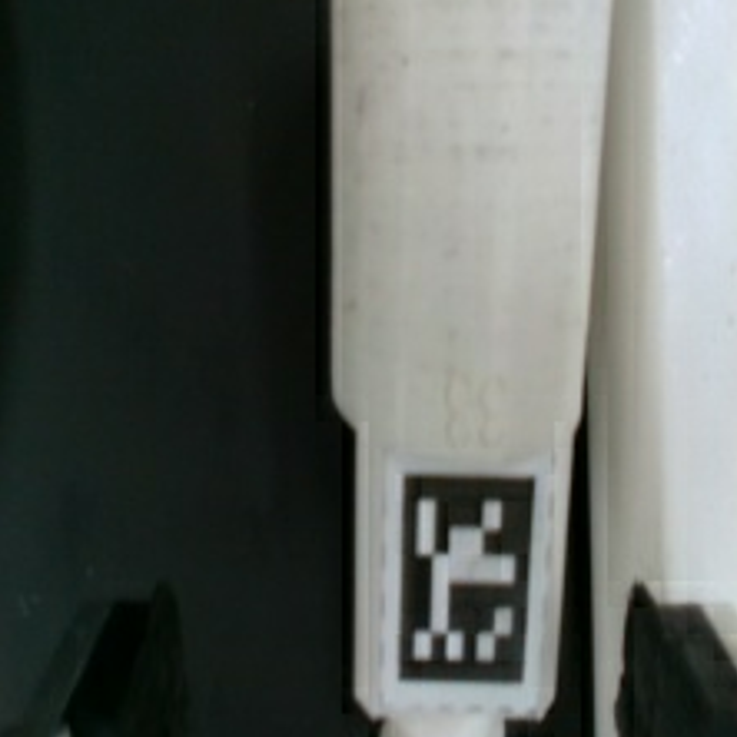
<question>Is the leg at (x=463, y=263) less than 5 centimetres away from where the picture was taken? (yes/no)</question>
<answer>no</answer>
<question>I want to know how far point (x=625, y=61) is from the camera. Answer in cm.</question>
<answer>about 8.5 centimetres</answer>
<question>Range to point (x=114, y=542) (cm)?</question>
<answer>about 11.7 centimetres</answer>
<question>In the actual world, the leg at (x=463, y=263) is how far from point (x=114, y=542) (cm)?</question>
<answer>about 8.7 centimetres</answer>
<question>Give the depth of point (x=107, y=629) relative to the camera. Answer in cm.</question>
<answer>about 7.4 centimetres</answer>
<question>Now determine: point (x=539, y=509) or point (x=31, y=107), which is farther from the camera?</question>
<answer>point (x=31, y=107)</answer>
<question>Measure point (x=107, y=629) to point (x=383, y=270), straight line. Answer in cm.</question>
<answer>about 4.8 centimetres</answer>
<question>how far away is point (x=97, y=310) from the camera in this shot
Answer in cm.</question>
<answer>about 11.3 centimetres</answer>
